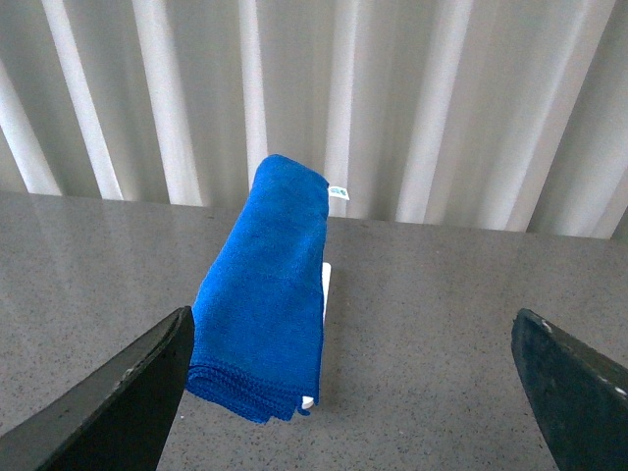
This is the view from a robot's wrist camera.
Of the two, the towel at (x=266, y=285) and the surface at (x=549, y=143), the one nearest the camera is the towel at (x=266, y=285).
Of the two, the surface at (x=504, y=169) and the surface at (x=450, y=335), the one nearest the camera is the surface at (x=450, y=335).
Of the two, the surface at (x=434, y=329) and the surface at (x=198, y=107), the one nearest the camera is the surface at (x=434, y=329).
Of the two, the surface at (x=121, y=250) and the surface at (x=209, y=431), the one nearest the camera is the surface at (x=209, y=431).
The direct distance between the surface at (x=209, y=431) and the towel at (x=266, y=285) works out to 16 centimeters.
